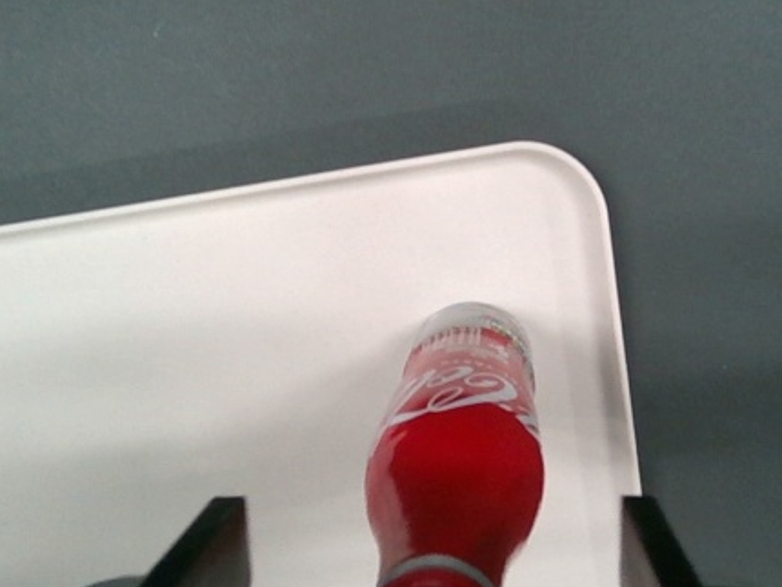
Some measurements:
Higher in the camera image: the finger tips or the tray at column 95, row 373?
the tray at column 95, row 373
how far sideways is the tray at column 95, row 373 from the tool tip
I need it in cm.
left: 15.9 centimeters
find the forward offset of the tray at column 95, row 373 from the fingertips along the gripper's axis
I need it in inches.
approximately 6.2 inches
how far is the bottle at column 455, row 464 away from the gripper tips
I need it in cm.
approximately 2.3 centimeters
